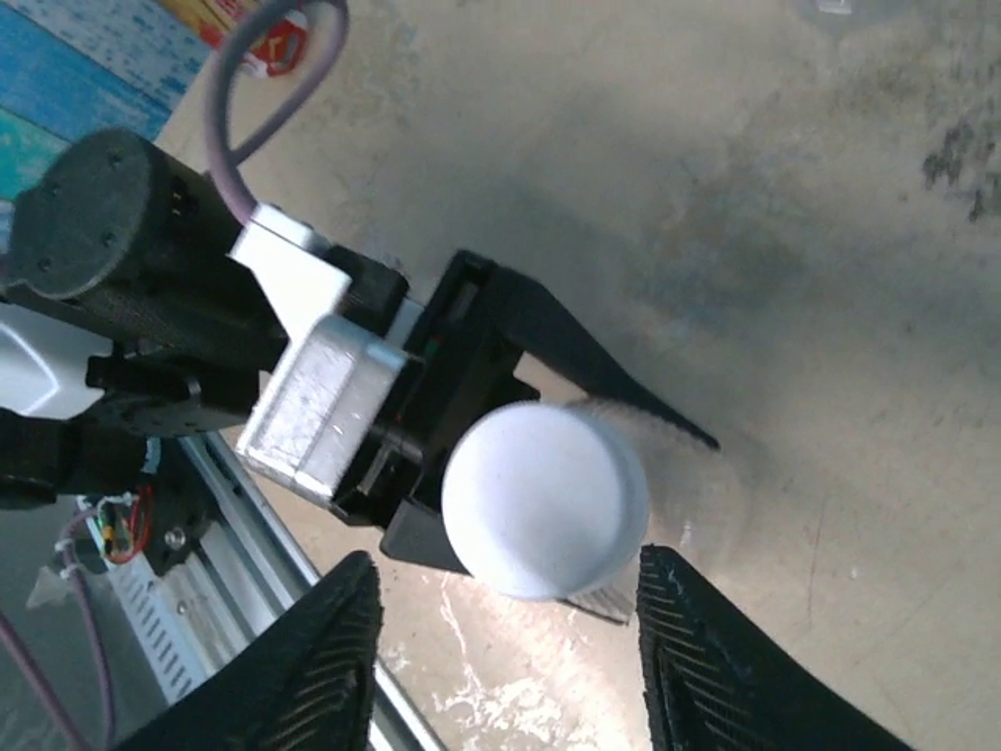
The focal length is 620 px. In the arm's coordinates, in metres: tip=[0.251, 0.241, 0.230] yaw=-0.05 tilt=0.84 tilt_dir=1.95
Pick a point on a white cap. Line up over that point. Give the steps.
White cap: pixel (543, 492)
Spot straight below the gripper: (560, 573)
Gap right in the image ≈ -0.003 m
Gap up in the image ≈ 0.016 m
Image right, in the arm's axes = (cos(yaw), sin(yaw)) = (cos(-0.05), sin(-0.05)) = (0.999, -0.050)
Image up, in the arm's axes = (-sin(yaw), cos(yaw)) = (0.050, 0.999)
Move = gap right × image right + gap up × image up = -0.003 × (0.999, -0.050) + 0.016 × (0.050, 0.999) = (-0.002, 0.016) m
New position = tip + move = (0.251, 0.241) + (-0.002, 0.016) = (0.249, 0.257) m
Length of the move = √((-0.002)² + 0.016²) = 0.016 m
Lined up before the move (within 0.02 m)? 0.016 < 0.02, so yes
